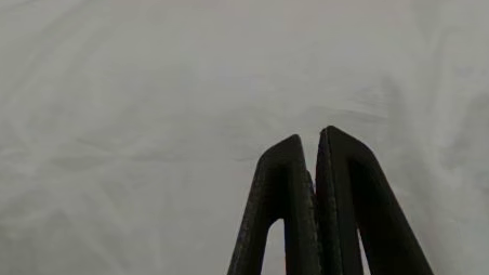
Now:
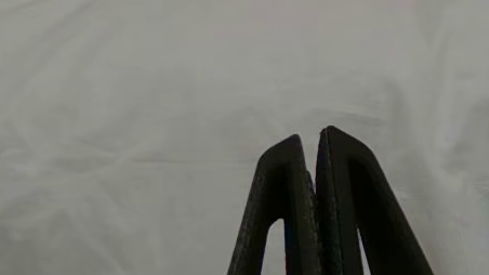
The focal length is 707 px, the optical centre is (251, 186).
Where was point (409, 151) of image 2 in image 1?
[408, 148]
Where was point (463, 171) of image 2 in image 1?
[462, 168]
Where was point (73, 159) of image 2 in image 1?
[70, 158]
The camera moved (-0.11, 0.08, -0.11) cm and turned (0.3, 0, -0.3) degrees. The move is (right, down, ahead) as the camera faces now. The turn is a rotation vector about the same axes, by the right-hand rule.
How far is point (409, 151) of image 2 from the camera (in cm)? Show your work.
Same point in image 1: (408, 148)
Lens distortion: small
With the camera's turn undone = (408, 148) rotated by (-0.3, 0, 0.3) degrees = (408, 153)
Shift in y = 153 - 151 = 2 px, too small to triangulate
Depth: about 44.9 cm
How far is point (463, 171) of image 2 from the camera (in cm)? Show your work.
Same point in image 1: (462, 168)
Lens distortion: small
With the camera's turn undone = (462, 168) rotated by (-0.3, 0, 0.3) degrees = (462, 173)
Shift in y = 173 - 171 = 2 px, too small to triangulate
Depth: about 44.8 cm
